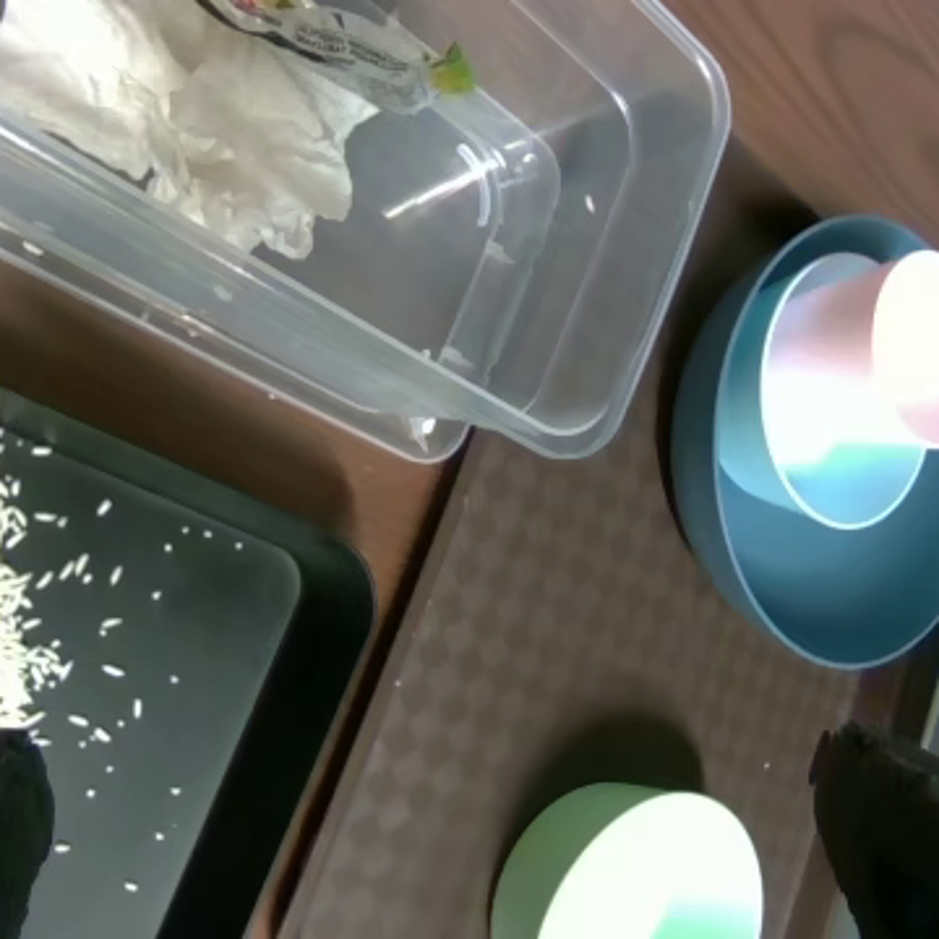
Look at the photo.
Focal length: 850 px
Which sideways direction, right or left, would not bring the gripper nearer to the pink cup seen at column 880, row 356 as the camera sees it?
left
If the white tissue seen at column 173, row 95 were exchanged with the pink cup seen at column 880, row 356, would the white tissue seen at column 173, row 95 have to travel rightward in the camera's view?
yes
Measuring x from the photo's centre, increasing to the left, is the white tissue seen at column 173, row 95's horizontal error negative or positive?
positive
